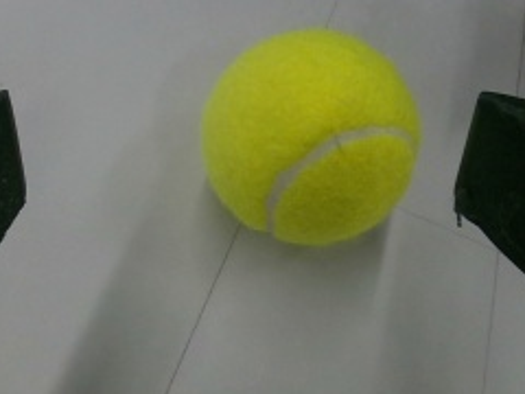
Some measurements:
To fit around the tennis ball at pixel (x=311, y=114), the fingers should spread 0.06 meters.
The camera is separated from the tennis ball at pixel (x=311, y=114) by 0.12 meters.
